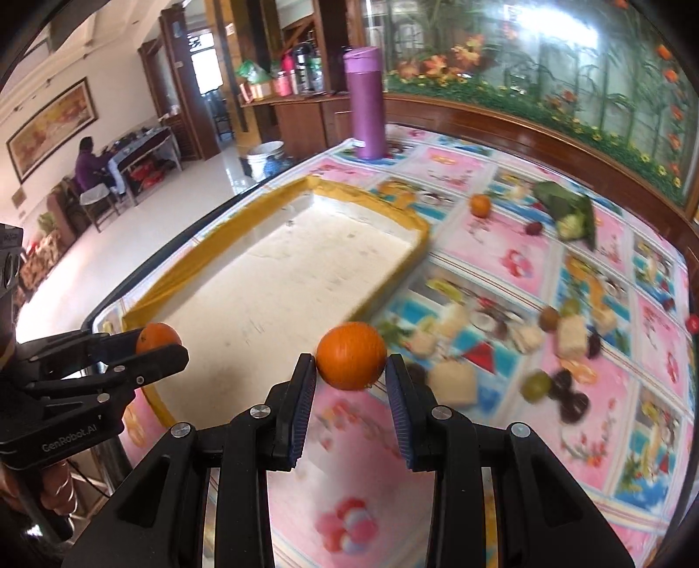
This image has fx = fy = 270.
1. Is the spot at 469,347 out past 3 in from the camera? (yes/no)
yes
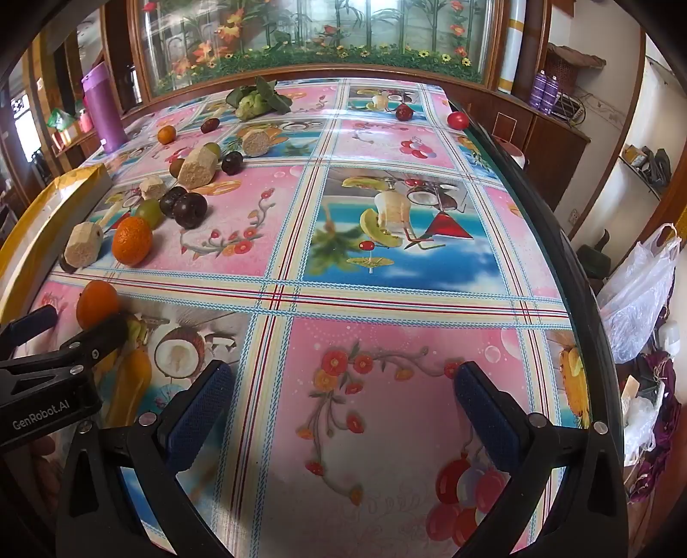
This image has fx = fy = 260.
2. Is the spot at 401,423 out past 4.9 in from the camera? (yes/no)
no
